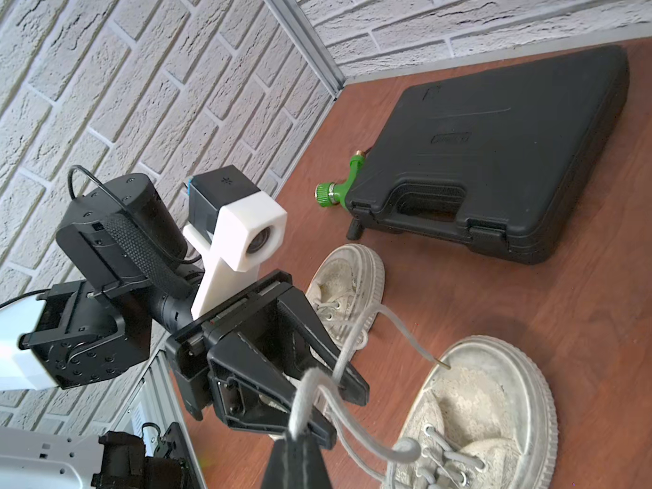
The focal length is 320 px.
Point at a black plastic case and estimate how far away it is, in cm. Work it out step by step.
Position in the image: (486, 151)
Opposite edges: (384, 128), (597, 158)
Span in the image = √((597 − 384)² + (158 − 128)²) = 215 px
Real span ≈ 22.5 cm
Depth = focal length × real span ÷ span in the image = 320 × 22.5 ÷ 215 = 33.5 cm
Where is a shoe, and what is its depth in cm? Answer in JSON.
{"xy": [347, 281], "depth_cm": 38.8}
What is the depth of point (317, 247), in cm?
52.9
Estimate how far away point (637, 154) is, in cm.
27.6
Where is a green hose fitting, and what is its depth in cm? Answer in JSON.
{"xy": [328, 191], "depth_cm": 52.2}
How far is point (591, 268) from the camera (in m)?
0.267
